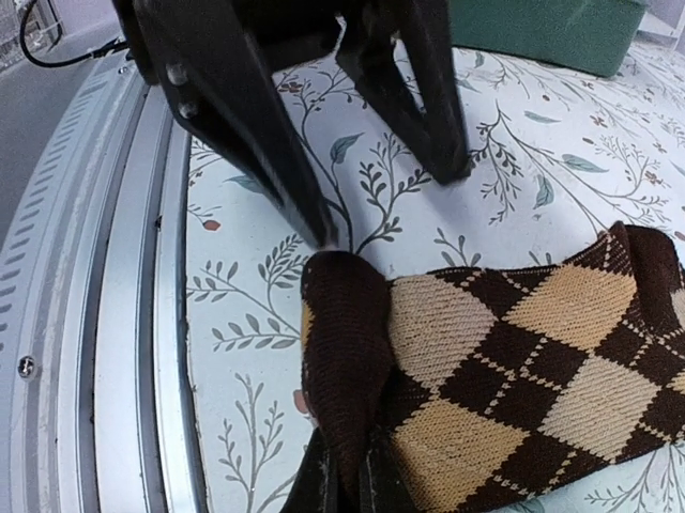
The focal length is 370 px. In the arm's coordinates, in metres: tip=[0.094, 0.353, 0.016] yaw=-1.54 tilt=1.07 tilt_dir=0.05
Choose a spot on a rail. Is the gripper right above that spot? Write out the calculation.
Rail: at (119, 267)
Where the gripper would land: (348, 440)
Offset right in the image ≈ -0.102 m
Offset up in the image ≈ 0.067 m
Image right, in the arm's axes = (cos(yaw), sin(yaw)) = (cos(-1.54), sin(-1.54)) = (0.031, -1.000)
Image up, in the arm's axes = (-sin(yaw), cos(yaw)) = (1.000, 0.031)
Move = offset right × image right + offset up × image up = -0.102 × (0.031, -1.000) + 0.067 × (1.000, 0.031) = (0.064, 0.104) m
New position = tip + move = (0.094, 0.353) + (0.064, 0.104) = (0.158, 0.457) m
Length of the move = √(0.064² + 0.104²) = 0.122 m
Lined up (within 0.02 m)? 0.122 ≥ 0.02, so no
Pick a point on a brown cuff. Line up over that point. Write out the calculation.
Brown cuff: at (343, 321)
Where the gripper would land: (348, 440)
Offset right in the image ≈ 0.000 m
Offset up in the image ≈ 0.029 m
Image right, in the arm's axes = (cos(yaw), sin(yaw)) = (cos(-1.54), sin(-1.54)) = (0.031, -1.000)
Image up, in the arm's axes = (-sin(yaw), cos(yaw)) = (1.000, 0.031)
Move = offset right × image right + offset up × image up = 0.000 × (0.031, -1.000) + 0.029 × (1.000, 0.031) = (0.029, 0.001) m
New position = tip + move = (0.094, 0.353) + (0.029, 0.001) = (0.123, 0.354) m
Length of the move = √(0.029² + 0.001²) = 0.029 m
Already lined up (within 0.02 m)? 0.029 ≥ 0.02, so no
